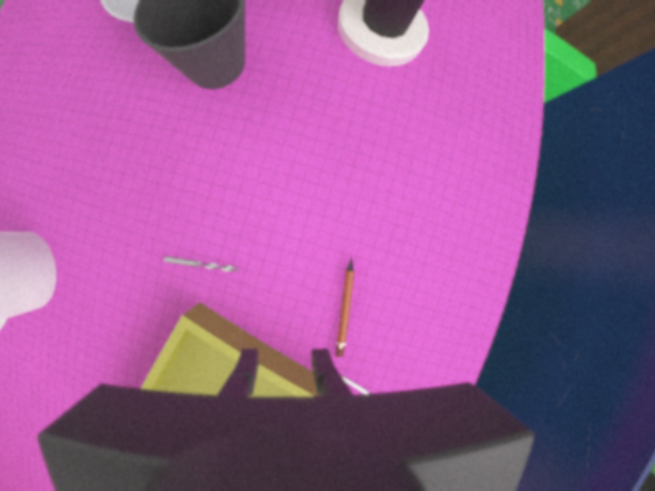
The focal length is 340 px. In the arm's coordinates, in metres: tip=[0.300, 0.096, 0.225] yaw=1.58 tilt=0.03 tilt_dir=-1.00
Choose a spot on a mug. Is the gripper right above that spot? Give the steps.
Mug: at (7, 278)
Spot straight below the gripper: (289, 295)
Error right in the image ≈ -0.249 m
Error up in the image ≈ 0.019 m
Image right, in the arm's axes = (cos(yaw), sin(yaw)) = (cos(1.58), sin(1.58)) = (-0.009, 1.000)
Image up, in the arm's axes = (-sin(yaw), cos(yaw)) = (-1.000, -0.009)
Move = error right × image right + error up × image up = -0.249 × (-0.009, 1.000) + 0.019 × (-1.000, -0.009) = (-0.017, -0.249) m
Goal = tip + move = (0.300, 0.096) + (-0.017, -0.249) = (0.283, -0.153) m
Distance to move = √((-0.017)² + (-0.249)²) = 0.250 m
Lined up (within 0.02 m)? 0.250 ≥ 0.02, so no
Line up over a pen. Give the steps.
Pen: at (345, 310)
Spot straight below the gripper: (289, 295)
Error right in the image ≈ 0.050 m
Error up in the image ≈ -0.012 m
Image right, in the arm's axes = (cos(yaw), sin(yaw)) = (cos(1.58), sin(1.58)) = (-0.009, 1.000)
Image up, in the arm's axes = (-sin(yaw), cos(yaw)) = (-1.000, -0.009)
Move = error right × image right + error up × image up = 0.050 × (-0.009, 1.000) + (-0.012) × (-1.000, -0.009) = (0.012, 0.050) m
Goal = tip + move = (0.300, 0.096) + (0.012, 0.050) = (0.312, 0.146) m
Distance to move = √(0.012² + 0.050²) = 0.051 m
Lined up already (within 0.02 m)? 0.051 ≥ 0.02, so no
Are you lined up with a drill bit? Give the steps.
Drill bit: at (198, 263)
Spot straight below the gripper: (289, 295)
Error right in the image ≈ -0.081 m
Error up in the image ≈ 0.029 m
Image right, in the arm's axes = (cos(yaw), sin(yaw)) = (cos(1.58), sin(1.58)) = (-0.009, 1.000)
Image up, in the arm's axes = (-sin(yaw), cos(yaw)) = (-1.000, -0.009)
Move = error right × image right + error up × image up = -0.081 × (-0.009, 1.000) + 0.029 × (-1.000, -0.009) = (-0.028, -0.081) m
Goal = tip + move = (0.300, 0.096) + (-0.028, -0.081) = (0.272, 0.015) m
Distance to move = √((-0.028)² + (-0.081)²) = 0.086 m
Lined up (within 0.02 m)? 0.086 ≥ 0.02, so no
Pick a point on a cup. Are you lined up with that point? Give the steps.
Cup: at (194, 26)
Spot straight below the gripper: (289, 295)
Error right in the image ≈ -0.085 m
Error up in the image ≈ 0.250 m
Image right, in the arm's axes = (cos(yaw), sin(yaw)) = (cos(1.58), sin(1.58)) = (-0.009, 1.000)
Image up, in the arm's axes = (-sin(yaw), cos(yaw)) = (-1.000, -0.009)
Move = error right × image right + error up × image up = -0.085 × (-0.009, 1.000) + 0.250 × (-1.000, -0.009) = (-0.249, -0.087) m
Goal = tip + move = (0.300, 0.096) + (-0.249, -0.087) = (0.051, 0.009) m
Distance to move = √((-0.249)² + (-0.087)²) = 0.264 m
Lined up (within 0.02 m)? 0.264 ≥ 0.02, so no
